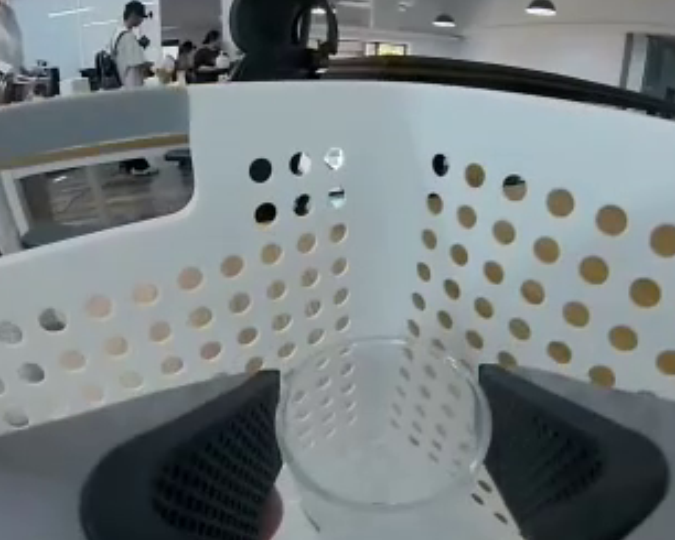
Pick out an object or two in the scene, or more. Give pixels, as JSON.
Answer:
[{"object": "clear plastic cup", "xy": [384, 433]}]

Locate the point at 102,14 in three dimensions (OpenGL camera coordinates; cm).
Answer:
(-347.4, 340.0, -337.4)

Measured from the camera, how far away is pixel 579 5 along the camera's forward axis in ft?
12.736

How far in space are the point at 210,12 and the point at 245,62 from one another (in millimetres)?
5256

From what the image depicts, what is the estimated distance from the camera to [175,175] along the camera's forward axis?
3.911 m

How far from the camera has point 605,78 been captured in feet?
13.926

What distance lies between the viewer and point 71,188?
3192mm

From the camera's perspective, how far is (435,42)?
20.728 ft

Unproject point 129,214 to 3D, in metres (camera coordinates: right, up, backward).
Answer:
(-1.855, 0.431, -2.718)

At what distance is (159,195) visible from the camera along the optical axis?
3238 millimetres

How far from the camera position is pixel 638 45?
12.192 ft

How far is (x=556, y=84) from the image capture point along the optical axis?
875mm
